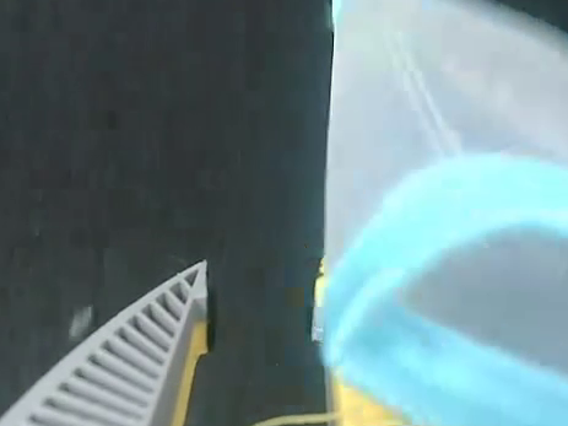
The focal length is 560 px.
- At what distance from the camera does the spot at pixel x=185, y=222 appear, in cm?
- approximately 24.9 cm
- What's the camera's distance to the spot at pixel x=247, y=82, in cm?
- approximately 24.7 cm
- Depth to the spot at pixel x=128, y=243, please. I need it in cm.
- approximately 24.9 cm
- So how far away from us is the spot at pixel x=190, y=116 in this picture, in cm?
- approximately 24.7 cm
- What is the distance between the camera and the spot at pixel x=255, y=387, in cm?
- approximately 25.4 cm
